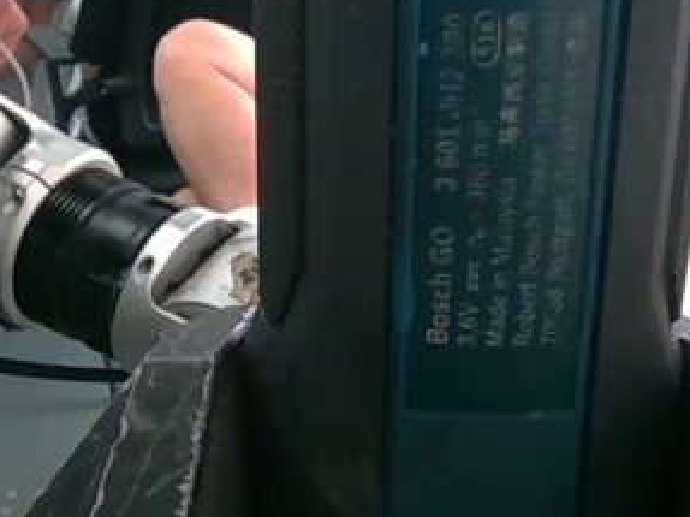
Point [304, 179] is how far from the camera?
0.069 m

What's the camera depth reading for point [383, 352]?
0.070 m

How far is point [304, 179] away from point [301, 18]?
0.012 m

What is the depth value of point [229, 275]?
0.285 m

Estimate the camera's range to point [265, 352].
0.077 m

